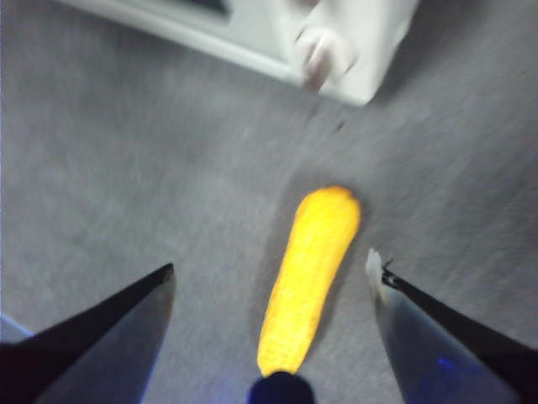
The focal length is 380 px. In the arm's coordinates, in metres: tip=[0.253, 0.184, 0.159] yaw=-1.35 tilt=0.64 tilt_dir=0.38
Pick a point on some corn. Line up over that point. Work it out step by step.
Corn: at (328, 216)
Where the gripper would land: (296, 288)
Gap right in the picture: about 0.022 m
Gap up in the picture: about 0.048 m
Picture right, in the arm's axes = (cos(yaw), sin(yaw)) = (cos(-1.35), sin(-1.35)) = (0.219, -0.976)
Picture up, in the arm's axes = (-sin(yaw), cos(yaw)) = (0.976, 0.219)
Move = gap right * picture right + gap up * picture up = 0.022 * (0.219, -0.976) + 0.048 * (0.976, 0.219) = (0.052, -0.011) m
Goal = tip + move = (0.253, 0.184) + (0.052, -0.011) = (0.305, 0.173) m
Distance to move = sqrt(0.052^2 + (-0.011)^2) = 0.053 m
Lined up to begin with (within 0.02 m)? 0.053 >= 0.02, so no
